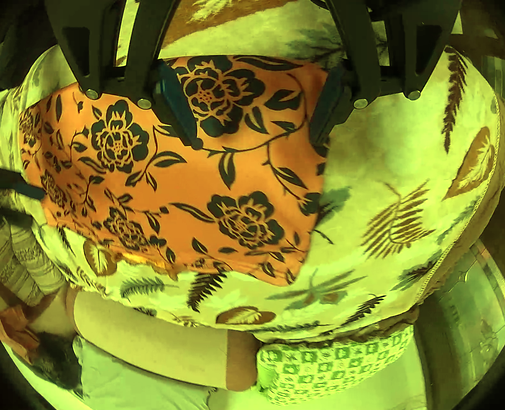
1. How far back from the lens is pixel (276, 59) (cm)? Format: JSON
{"value_cm": 11.4}
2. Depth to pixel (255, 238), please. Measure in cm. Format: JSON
{"value_cm": 21.0}
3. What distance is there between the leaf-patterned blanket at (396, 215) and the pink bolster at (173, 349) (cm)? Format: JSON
{"value_cm": 67.4}
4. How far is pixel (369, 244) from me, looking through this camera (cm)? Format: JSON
{"value_cm": 24.3}
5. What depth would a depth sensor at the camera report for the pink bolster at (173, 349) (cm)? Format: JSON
{"value_cm": 45.9}
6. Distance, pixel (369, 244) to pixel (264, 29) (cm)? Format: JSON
{"value_cm": 28.6}
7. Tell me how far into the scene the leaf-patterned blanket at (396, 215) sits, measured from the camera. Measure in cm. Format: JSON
{"value_cm": 20.7}
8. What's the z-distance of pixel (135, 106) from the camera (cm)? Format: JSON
{"value_cm": 13.6}
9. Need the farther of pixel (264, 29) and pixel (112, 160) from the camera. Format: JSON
{"value": "pixel (112, 160)"}
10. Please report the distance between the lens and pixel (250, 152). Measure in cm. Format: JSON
{"value_cm": 15.6}
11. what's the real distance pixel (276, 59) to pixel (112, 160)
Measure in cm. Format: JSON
{"value_cm": 17.9}
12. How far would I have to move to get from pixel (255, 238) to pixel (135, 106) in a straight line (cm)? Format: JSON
{"value_cm": 18.0}
